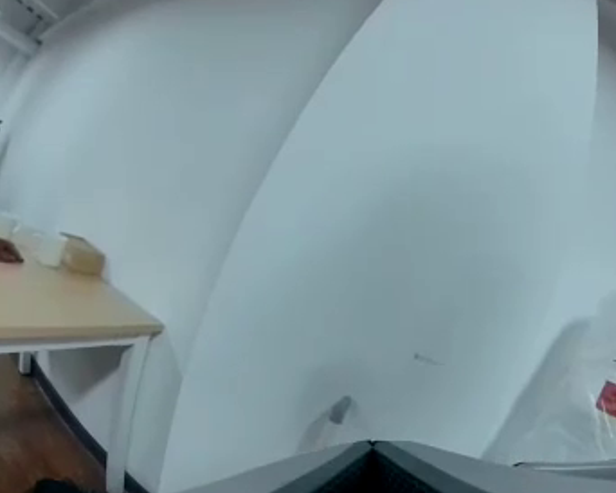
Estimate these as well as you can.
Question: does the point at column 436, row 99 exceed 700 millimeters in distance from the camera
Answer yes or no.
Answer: no

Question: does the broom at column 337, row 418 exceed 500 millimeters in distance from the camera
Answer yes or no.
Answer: no

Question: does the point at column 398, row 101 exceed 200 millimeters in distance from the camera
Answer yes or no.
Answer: yes

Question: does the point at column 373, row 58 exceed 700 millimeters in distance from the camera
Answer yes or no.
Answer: no

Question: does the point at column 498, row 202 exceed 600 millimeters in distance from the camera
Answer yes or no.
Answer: no

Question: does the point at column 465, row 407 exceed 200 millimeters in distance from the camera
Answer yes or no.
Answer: yes

